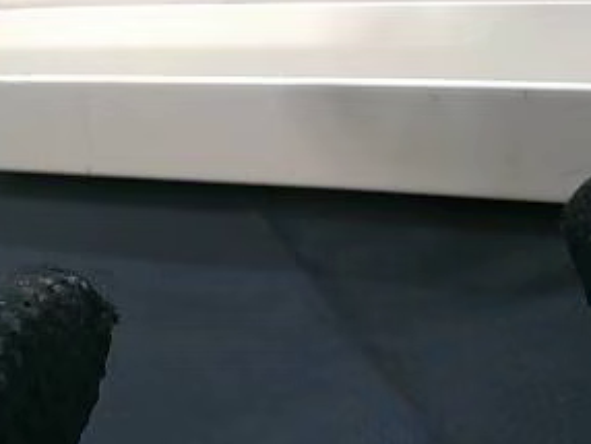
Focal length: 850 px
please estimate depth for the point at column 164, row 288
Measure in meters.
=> 0.212
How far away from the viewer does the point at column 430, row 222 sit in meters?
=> 0.216
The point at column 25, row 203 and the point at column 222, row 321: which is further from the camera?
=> point at column 25, row 203
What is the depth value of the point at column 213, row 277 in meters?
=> 0.212
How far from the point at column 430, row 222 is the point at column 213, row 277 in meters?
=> 0.057
